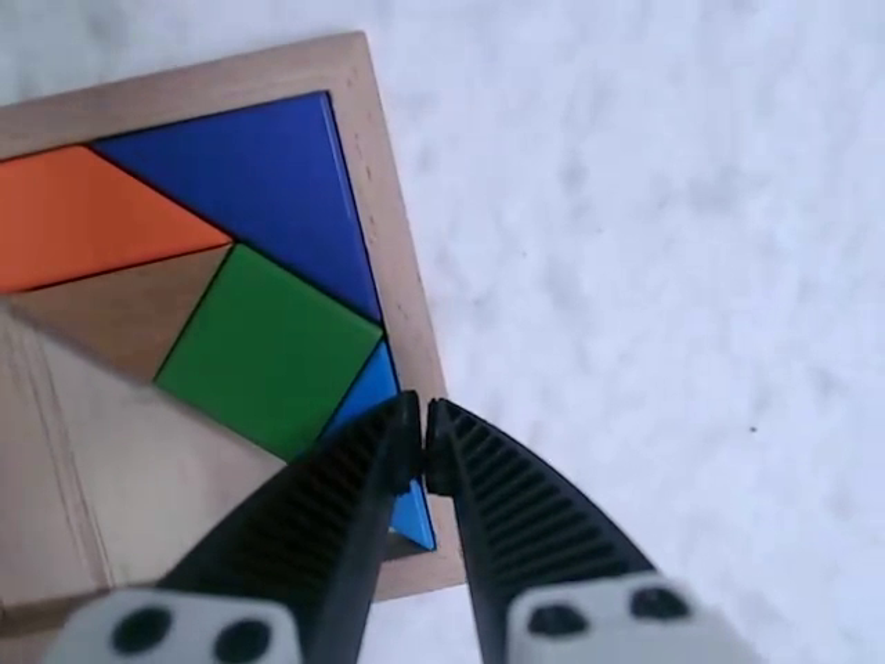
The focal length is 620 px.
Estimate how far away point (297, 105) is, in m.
0.13
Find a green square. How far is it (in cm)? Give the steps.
Position in the image: (268, 353)
Endpoints: (195, 312), (340, 399)
Size in the image = sqrt((340 - 195)^2 + (399 - 312)^2) = 169 px
Actual size ≈ 3.6 cm
Distance from the camera = focal length * actual size / size in the image = 620 * 3.6 / 169 = 13.2 cm
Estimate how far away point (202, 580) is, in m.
0.08
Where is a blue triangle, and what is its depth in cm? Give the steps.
Position in the image: (259, 172)
Endpoints: (234, 235), (319, 93)
Size in the image = sqrt((319 - 234)^2 + (235 - 93)^2) = 165 px
Actual size ≈ 3.5 cm
Distance from the camera = focal length * actual size / size in the image = 620 * 3.5 / 165 = 13.2 cm
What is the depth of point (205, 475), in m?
0.15
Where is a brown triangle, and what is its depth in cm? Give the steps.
Position in the image: (127, 314)
Endpoints: (118, 270), (143, 379)
Size in the image = sqrt((143 - 118)^2 + (379 - 270)^2) = 112 px
Actual size ≈ 2.4 cm
Distance from the camera = focal length * actual size / size in the image = 620 * 2.4 / 112 = 13.3 cm
